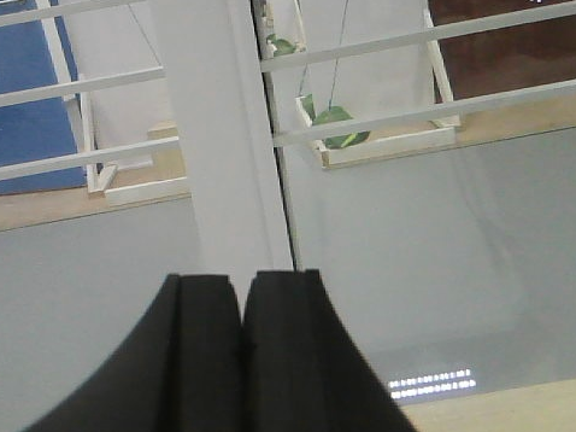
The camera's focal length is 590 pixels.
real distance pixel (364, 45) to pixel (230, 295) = 421 millimeters
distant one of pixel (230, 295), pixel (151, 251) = Pixel (151, 251)
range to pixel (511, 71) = 513 millimeters
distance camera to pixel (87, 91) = 516 millimeters
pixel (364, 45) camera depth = 490 millimeters
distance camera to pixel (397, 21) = 488 millimeters
